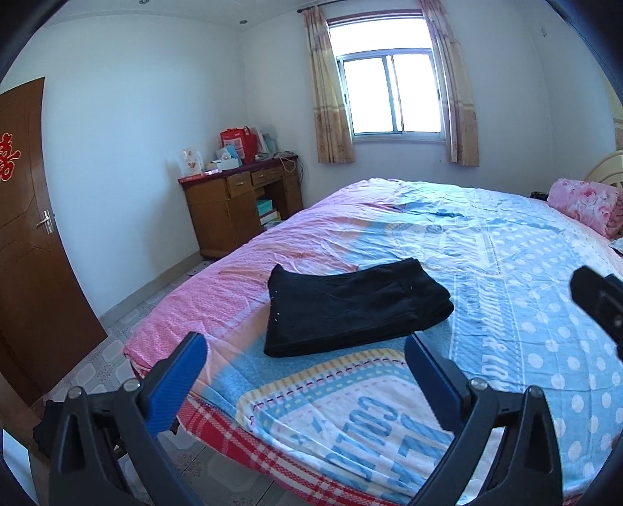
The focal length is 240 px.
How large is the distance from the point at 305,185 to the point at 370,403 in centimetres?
262.1

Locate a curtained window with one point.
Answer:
[393, 97]

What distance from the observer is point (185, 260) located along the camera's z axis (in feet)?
6.772

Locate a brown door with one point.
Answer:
[30, 241]

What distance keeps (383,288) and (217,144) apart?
7.973 feet

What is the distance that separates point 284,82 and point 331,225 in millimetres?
2462

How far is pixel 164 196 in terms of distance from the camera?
5.766 feet

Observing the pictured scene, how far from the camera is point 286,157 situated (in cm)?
232.0

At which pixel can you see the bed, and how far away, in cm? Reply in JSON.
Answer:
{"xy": [506, 241], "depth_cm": 51.3}

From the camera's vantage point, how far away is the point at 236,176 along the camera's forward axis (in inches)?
68.72

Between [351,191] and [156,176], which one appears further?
[156,176]

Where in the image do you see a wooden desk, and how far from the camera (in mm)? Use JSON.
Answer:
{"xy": [241, 206], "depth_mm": 1855}

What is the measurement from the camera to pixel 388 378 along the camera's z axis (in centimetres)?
25.1

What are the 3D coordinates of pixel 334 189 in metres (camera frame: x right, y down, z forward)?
(0.324, -0.832, 2.486)

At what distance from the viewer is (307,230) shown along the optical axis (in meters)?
0.653

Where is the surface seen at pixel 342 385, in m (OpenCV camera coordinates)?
(0.043, 0.137, 0.249)

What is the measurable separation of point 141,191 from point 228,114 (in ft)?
4.403

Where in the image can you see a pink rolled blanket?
(584, 204)

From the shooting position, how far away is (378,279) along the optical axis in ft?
1.263

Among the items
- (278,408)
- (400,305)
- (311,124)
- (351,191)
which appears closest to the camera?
(278,408)

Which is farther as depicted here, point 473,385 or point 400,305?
point 400,305

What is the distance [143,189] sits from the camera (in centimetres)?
156.6
